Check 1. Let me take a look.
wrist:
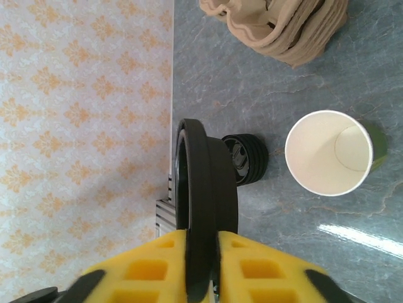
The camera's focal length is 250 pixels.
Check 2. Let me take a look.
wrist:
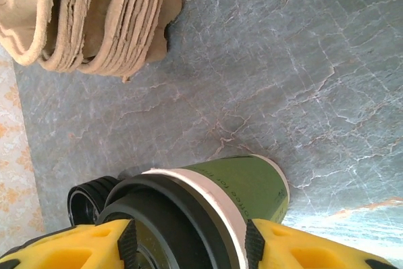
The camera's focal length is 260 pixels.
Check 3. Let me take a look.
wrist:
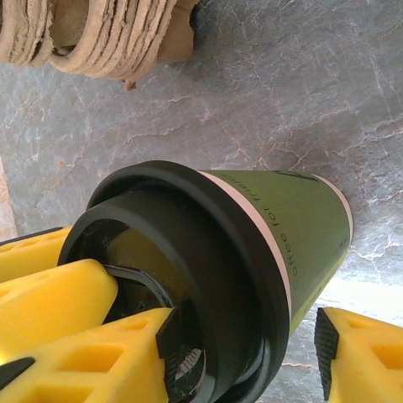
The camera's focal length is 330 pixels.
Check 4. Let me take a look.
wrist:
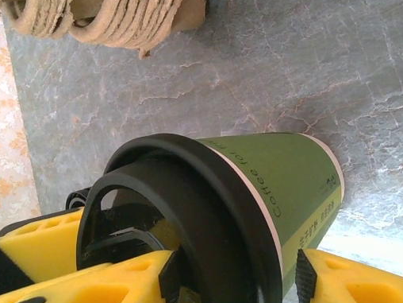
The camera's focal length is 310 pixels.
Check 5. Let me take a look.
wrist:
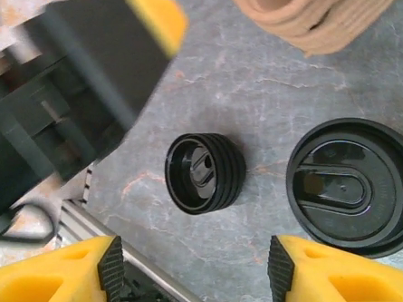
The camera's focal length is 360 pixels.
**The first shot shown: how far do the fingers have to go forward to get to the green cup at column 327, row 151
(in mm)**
About 232 mm.

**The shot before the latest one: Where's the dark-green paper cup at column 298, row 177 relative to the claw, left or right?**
Looks like right.

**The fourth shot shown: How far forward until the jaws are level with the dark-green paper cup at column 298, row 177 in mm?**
About 39 mm.

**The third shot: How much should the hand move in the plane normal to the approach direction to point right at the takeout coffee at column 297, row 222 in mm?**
Shift 19 mm to the right and 9 mm up.

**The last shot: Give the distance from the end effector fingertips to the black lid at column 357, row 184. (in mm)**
Looks like 156 mm.

